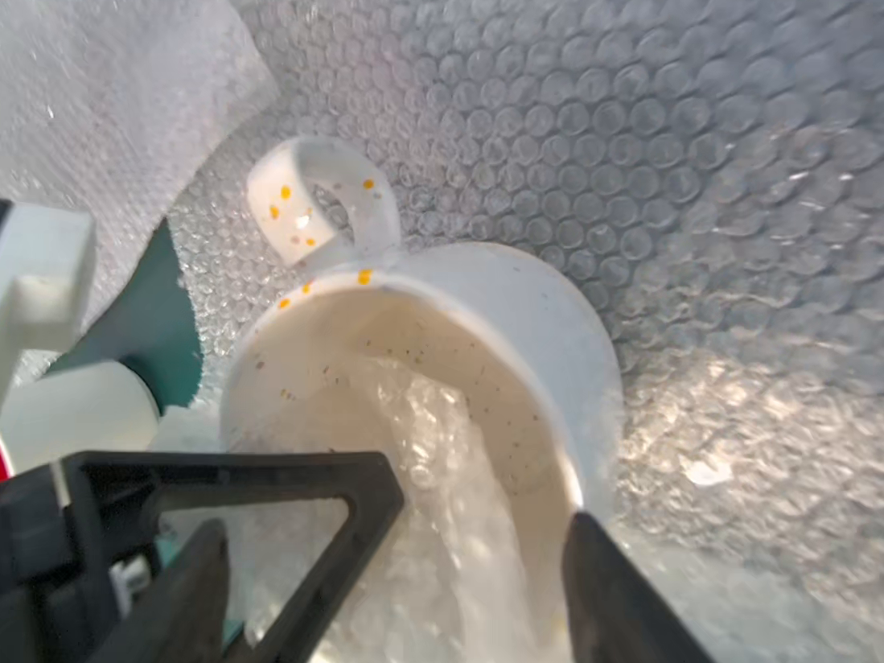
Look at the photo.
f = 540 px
shift to point the jaws at the handle located at x=306, y=162 ... Left by 2.2 centimetres, up by 4.5 centimetres.
approach-axis distance from the fingertips to the handle located at x=306, y=162 ... 7.9 centimetres.
